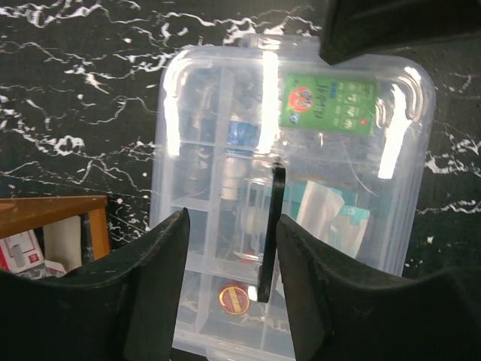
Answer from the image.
Q: Viewed from the camera, which direction does the lid move if it trades places with the green packet @ (319, 103): right or left?
A: right
Q: Rotate this picture by 180°. Which side is the lid on relative to the green packet @ (319, 103), right or left?
A: right
